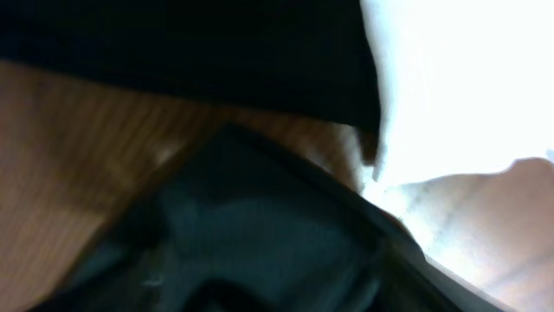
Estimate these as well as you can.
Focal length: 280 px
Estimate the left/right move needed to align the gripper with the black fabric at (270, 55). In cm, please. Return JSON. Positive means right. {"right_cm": -0.1}
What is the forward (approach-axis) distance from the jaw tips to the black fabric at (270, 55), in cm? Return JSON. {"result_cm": 0.6}
